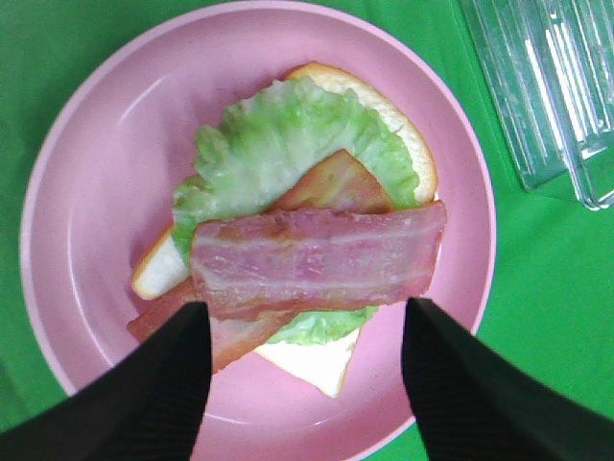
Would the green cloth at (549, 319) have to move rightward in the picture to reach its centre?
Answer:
no
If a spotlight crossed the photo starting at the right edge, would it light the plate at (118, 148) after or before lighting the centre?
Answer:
after
